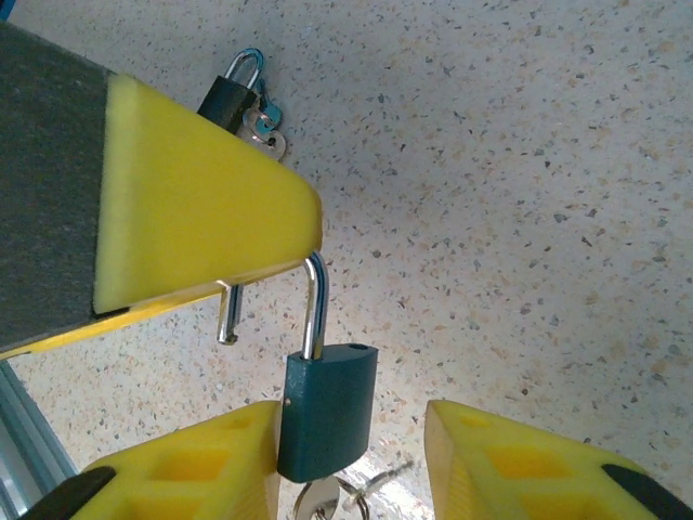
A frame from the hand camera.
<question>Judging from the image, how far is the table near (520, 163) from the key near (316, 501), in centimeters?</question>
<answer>Around 13.3 centimeters.</answer>
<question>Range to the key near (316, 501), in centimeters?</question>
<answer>Around 9.5 centimeters.</answer>
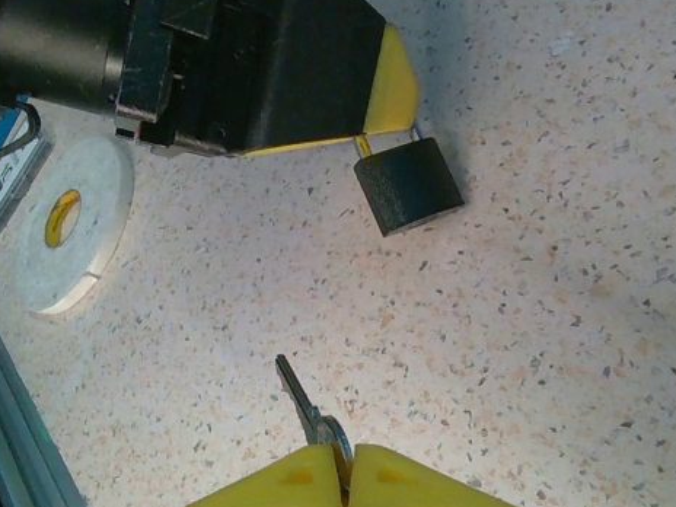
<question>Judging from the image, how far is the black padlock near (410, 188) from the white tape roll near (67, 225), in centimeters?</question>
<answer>Around 27.0 centimeters.</answer>
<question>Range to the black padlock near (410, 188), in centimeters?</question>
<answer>Around 20.3 centimeters.</answer>
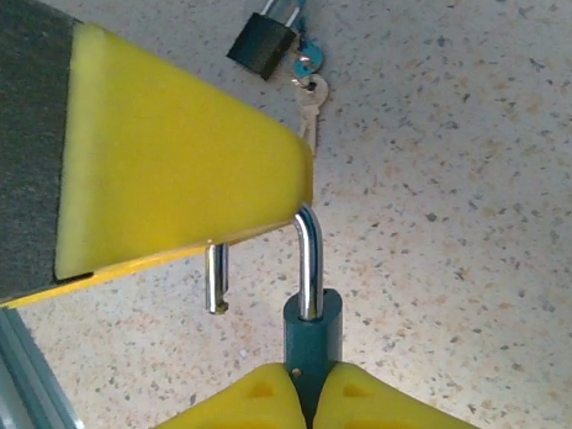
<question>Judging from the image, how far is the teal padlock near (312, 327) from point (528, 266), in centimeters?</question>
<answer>Around 10.3 centimeters.</answer>
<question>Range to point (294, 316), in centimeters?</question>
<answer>Around 8.7 centimeters.</answer>
